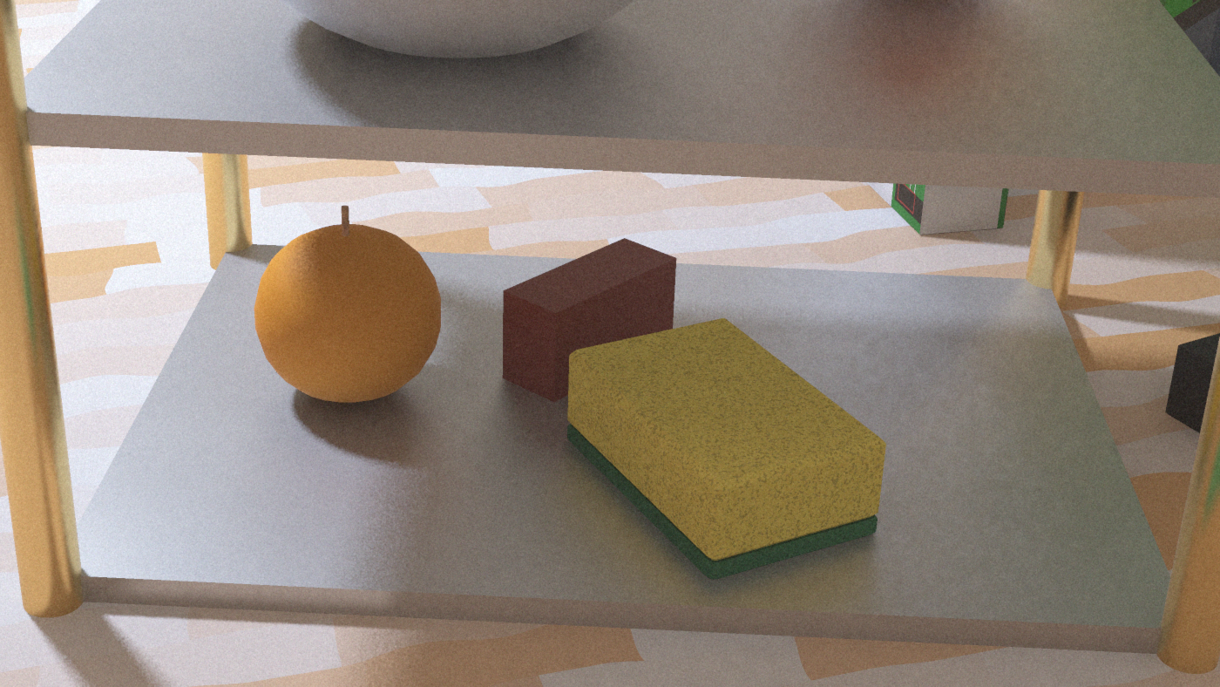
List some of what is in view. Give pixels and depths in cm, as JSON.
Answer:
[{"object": "block", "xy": [584, 311], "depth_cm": 63.4}]

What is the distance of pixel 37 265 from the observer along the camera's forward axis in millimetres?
488

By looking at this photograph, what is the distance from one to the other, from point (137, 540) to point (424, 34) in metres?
0.179

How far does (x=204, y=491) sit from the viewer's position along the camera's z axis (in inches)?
22.81

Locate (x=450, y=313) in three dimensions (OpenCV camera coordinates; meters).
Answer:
(-0.060, -0.011, 0.697)

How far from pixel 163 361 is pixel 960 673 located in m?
0.316

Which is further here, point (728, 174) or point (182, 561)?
point (182, 561)

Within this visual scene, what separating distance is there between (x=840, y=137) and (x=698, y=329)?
0.154 metres

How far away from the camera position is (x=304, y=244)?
24.14 inches

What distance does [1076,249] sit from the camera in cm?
79.3

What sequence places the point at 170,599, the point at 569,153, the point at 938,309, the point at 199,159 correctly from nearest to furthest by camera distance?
the point at 569,153 → the point at 170,599 → the point at 938,309 → the point at 199,159

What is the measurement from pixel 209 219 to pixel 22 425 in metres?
0.244

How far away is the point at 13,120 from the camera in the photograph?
467 millimetres

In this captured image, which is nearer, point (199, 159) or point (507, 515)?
point (507, 515)

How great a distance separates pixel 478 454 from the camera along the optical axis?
605 millimetres

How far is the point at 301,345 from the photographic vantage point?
0.602 m

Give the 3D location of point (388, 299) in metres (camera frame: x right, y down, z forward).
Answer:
(-0.073, -0.014, 0.603)

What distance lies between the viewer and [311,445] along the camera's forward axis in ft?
1.990
